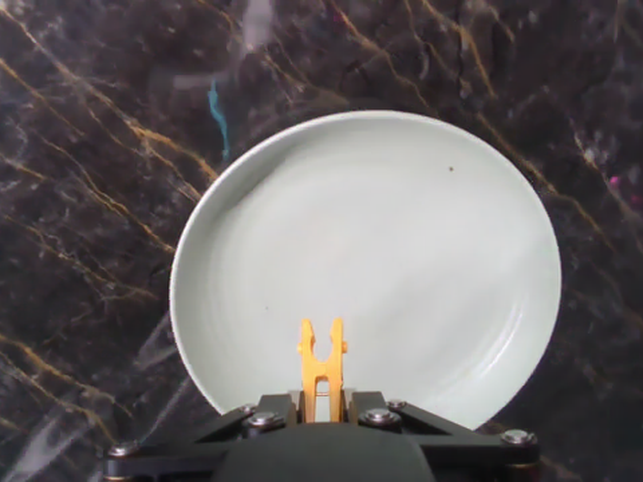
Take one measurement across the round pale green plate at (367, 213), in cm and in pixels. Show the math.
Actual size ≈ 19.1 cm
Edges: (177, 253), (562, 278)
Size in the image = sqrt((562 - 177)^2 + (278 - 253)^2) = 386 px
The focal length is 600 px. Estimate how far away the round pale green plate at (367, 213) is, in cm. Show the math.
Distance from the camera = focal length * actual size / size in the image = 600 * 19.1 / 386 = 29.7 cm
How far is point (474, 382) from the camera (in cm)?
34.3
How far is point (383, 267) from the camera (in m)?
0.327
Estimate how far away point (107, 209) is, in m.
0.311
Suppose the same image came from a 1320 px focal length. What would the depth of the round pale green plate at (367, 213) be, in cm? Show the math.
Distance from the camera = focal length * actual size / size in the image = 1320 * 19.1 / 386 = 65.3 cm
